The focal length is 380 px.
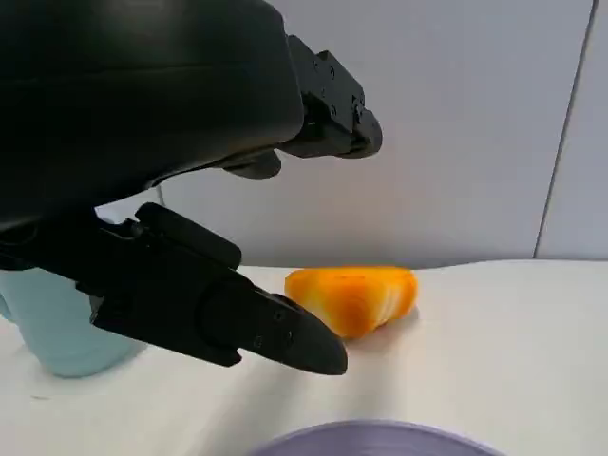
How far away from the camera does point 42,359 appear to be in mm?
259

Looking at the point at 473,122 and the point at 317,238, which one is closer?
the point at 473,122

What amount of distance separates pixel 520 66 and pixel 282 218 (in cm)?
26.4

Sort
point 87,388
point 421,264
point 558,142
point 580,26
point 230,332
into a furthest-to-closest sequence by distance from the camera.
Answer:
1. point 421,264
2. point 558,142
3. point 580,26
4. point 87,388
5. point 230,332

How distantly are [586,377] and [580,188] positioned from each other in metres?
0.19

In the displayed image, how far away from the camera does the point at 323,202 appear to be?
39.8cm

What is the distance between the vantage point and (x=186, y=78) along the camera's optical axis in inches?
2.44

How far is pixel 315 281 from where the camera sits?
272 mm

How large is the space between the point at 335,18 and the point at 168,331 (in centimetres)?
32.4

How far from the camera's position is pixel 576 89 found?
317 millimetres

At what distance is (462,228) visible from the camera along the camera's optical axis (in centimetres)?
38.6

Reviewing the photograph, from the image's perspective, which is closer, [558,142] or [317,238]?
[558,142]

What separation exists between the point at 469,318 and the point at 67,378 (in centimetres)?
30.7

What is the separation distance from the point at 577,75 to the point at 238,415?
1.230 ft

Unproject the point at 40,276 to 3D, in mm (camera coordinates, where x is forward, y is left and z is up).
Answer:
(227, 165, -29)

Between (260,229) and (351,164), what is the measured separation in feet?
0.41

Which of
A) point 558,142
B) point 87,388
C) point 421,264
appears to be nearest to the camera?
point 87,388

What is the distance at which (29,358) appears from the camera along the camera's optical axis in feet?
0.94

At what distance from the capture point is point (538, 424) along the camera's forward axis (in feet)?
0.69

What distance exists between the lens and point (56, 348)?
9.87 inches

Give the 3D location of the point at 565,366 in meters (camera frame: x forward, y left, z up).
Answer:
(0.248, -0.172, -0.092)

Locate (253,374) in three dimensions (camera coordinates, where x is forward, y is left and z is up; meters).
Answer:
(0.258, 0.039, -0.101)

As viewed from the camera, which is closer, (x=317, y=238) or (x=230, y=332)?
(x=230, y=332)
